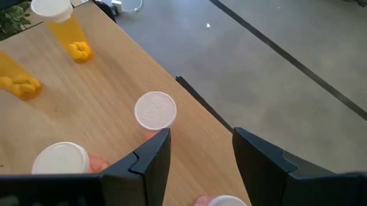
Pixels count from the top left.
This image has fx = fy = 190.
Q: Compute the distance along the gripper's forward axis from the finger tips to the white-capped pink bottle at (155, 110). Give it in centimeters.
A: 1.1 centimeters.
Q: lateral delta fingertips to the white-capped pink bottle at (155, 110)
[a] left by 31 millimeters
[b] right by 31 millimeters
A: a
